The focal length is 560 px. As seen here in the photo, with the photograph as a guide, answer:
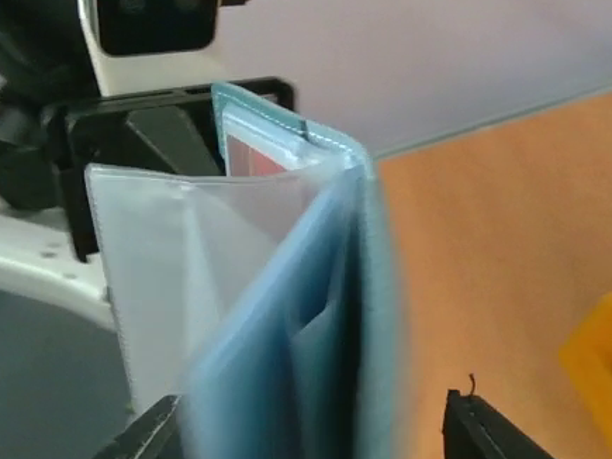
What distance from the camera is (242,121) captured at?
157 millimetres

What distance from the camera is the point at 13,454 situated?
55.6cm

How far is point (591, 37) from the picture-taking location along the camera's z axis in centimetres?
64.1

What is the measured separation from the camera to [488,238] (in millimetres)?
529

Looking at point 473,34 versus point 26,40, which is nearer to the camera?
point 26,40

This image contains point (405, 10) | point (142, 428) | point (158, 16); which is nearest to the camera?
point (142, 428)

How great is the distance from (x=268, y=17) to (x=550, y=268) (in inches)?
15.64

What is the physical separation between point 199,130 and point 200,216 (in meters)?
0.09

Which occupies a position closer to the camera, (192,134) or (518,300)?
(192,134)

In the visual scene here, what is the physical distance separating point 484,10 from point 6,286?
558mm

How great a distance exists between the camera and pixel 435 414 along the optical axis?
43.5cm

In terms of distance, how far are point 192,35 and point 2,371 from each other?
592mm

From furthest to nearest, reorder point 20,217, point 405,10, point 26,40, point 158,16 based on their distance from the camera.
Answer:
point 405,10 → point 20,217 → point 26,40 → point 158,16

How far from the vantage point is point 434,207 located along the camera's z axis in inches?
22.92

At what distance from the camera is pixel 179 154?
0.18 m

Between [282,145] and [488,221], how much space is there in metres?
0.45

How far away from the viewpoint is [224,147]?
180 mm

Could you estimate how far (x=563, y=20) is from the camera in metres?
0.63

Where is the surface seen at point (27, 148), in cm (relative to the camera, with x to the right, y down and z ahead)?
(-14.7, -4.3, 29.3)

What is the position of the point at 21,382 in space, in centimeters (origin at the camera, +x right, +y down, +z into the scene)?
(-31.7, 17.0, 62.0)

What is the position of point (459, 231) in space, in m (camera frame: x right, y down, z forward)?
(0.153, 0.002, 0.548)

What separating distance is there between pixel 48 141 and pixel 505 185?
47.5cm

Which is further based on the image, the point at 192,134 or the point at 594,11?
the point at 594,11
